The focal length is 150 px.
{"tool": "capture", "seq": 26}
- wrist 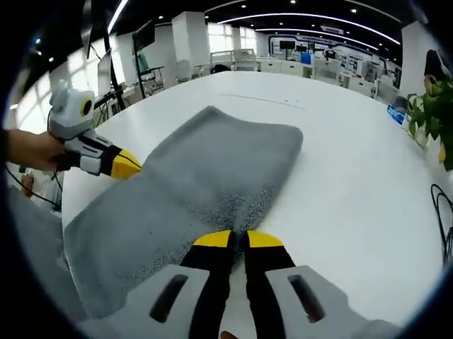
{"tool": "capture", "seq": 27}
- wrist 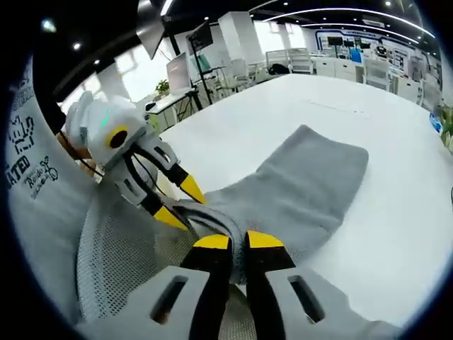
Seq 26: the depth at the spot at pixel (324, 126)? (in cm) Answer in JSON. {"answer_cm": 26.8}
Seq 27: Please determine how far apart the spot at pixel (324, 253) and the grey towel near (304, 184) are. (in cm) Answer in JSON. {"answer_cm": 12.1}
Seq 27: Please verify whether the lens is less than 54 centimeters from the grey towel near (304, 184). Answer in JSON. {"answer": true}
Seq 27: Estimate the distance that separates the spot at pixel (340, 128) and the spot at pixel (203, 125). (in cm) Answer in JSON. {"answer_cm": 51.6}
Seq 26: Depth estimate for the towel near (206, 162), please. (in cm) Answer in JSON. {"answer_cm": 17.6}
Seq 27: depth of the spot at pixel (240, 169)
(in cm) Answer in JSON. {"answer_cm": 33.5}
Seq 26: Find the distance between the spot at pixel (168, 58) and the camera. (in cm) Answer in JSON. {"answer_cm": 360.7}
